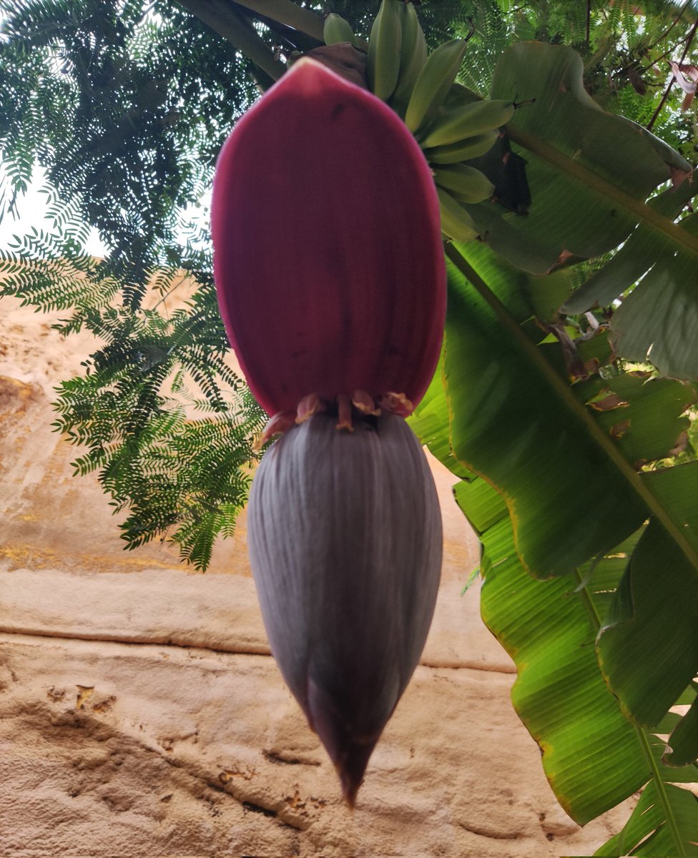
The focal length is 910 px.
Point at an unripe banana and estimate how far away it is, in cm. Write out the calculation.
Position in the image: (469, 121)
Edge pixels: (422, 141), (513, 104)
Size in pixels = √((513 - 422)² + (141 - 104)²) = 98 px
True size ≈ 7.8 cm
Depth = focal length × true size / size in pixels = 910 × 7.8 / 98 = 72.4 cm
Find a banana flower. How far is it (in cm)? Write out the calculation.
Position in the image: (335, 393)
Edge pixels: (314, 63), (350, 805)
Size in pixels = √((350 - 314)² + (805 - 63)²) = 743 px
True size ≈ 38.1 cm
Depth = focal length × true size / size in pixels = 910 × 38.1 / 743 = 46.7 cm
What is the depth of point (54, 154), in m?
1.041
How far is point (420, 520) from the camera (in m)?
0.439
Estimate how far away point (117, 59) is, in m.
1.035
